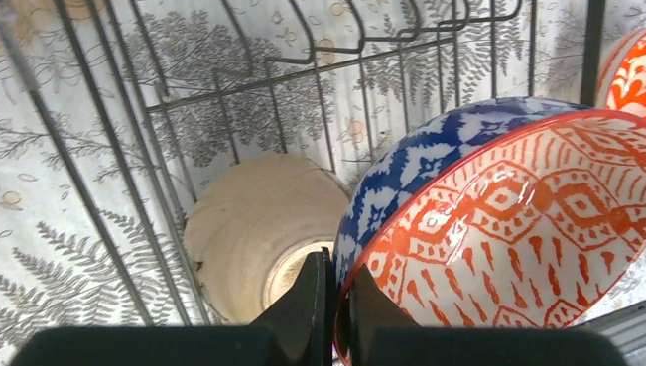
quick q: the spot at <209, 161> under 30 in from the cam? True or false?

True

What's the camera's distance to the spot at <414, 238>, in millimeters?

Roughly 161 mm from the viewpoint.

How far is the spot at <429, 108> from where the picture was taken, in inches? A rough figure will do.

13 in, roughly.

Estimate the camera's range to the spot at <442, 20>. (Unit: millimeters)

Depth: 312 mm.

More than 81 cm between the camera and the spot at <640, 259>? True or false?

False

